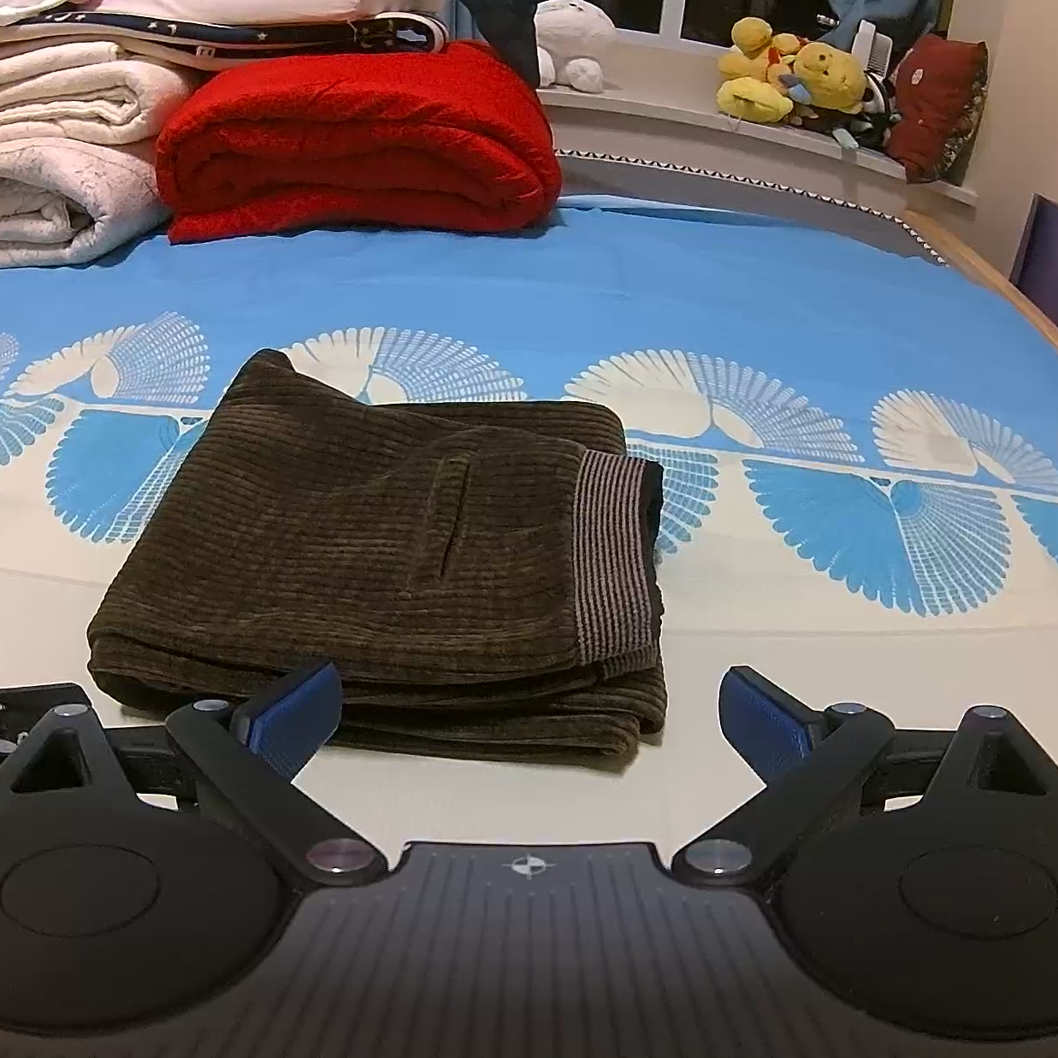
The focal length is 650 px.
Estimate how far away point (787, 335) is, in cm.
73.6
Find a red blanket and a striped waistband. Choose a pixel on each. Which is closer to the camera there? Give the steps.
Red blanket: at (358, 144), depth ≈ 75.1 cm
Striped waistband: at (615, 554), depth ≈ 34.1 cm
Compare the depths: 34.1 < 75.1
Answer: striped waistband
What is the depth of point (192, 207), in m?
0.820
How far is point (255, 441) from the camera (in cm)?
41.2
